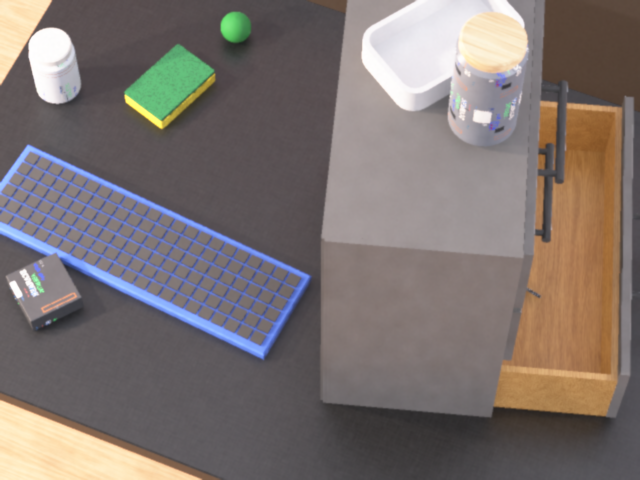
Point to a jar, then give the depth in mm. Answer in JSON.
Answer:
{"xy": [54, 65], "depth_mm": 2427}

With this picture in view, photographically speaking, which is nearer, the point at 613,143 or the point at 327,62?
the point at 613,143

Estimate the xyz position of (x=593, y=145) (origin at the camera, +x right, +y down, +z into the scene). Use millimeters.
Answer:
(368, -127, 2443)

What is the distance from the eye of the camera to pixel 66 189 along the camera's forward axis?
7.942 feet

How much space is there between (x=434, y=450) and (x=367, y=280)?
34.8 cm

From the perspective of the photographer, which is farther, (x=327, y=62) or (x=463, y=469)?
(x=327, y=62)

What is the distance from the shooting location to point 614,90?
290.7 cm

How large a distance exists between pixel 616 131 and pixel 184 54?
60.7 centimetres

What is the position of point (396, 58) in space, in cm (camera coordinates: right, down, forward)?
(8.6, -20.4, 204.2)

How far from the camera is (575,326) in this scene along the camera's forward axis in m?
2.325

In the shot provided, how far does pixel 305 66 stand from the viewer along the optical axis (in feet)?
8.326

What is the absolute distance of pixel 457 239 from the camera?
6.329ft

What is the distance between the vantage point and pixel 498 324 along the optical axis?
205.4 cm

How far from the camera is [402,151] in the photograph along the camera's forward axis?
6.509 feet

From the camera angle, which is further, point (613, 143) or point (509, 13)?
point (613, 143)

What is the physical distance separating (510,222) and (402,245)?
120 millimetres

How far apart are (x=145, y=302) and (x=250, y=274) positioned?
0.141 meters

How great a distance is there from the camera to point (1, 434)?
10.255 feet
